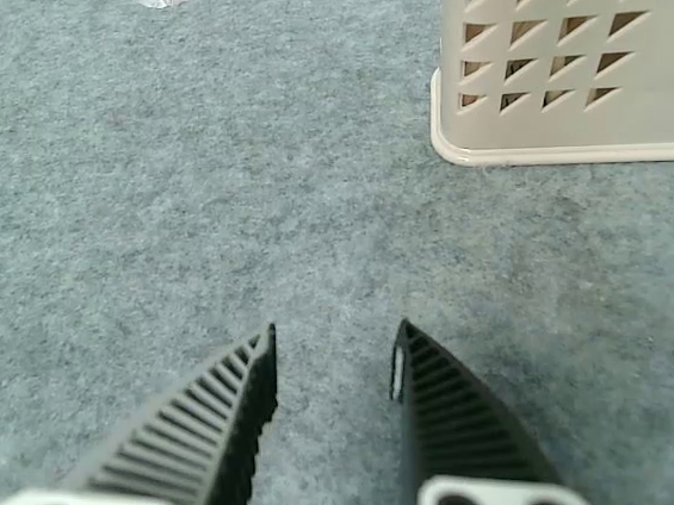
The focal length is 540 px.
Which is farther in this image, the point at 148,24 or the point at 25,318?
the point at 148,24

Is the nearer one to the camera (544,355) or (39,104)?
(544,355)

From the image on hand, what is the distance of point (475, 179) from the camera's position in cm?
21.6

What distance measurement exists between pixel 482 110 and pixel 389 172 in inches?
1.66

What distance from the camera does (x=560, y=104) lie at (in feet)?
0.672

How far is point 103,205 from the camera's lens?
0.221 m

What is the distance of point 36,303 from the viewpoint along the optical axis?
0.201m

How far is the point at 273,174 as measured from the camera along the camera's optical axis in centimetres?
22.6

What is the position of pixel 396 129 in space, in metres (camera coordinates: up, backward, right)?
(0.053, -0.233, 0.025)

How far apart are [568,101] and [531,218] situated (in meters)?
0.045

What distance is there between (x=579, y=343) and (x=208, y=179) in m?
0.151

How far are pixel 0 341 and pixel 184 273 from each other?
70 millimetres

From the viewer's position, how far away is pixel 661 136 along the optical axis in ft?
0.686

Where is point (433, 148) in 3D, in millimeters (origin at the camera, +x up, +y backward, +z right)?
(44, -229, 40)

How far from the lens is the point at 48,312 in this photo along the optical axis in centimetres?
19.9

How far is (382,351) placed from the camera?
188mm

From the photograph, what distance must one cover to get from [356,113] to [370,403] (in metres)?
0.125

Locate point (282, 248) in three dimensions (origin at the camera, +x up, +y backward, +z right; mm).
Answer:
(2, -208, -21)

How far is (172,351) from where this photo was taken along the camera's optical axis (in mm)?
189

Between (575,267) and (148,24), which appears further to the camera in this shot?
(148,24)

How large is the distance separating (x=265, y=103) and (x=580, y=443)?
181 millimetres
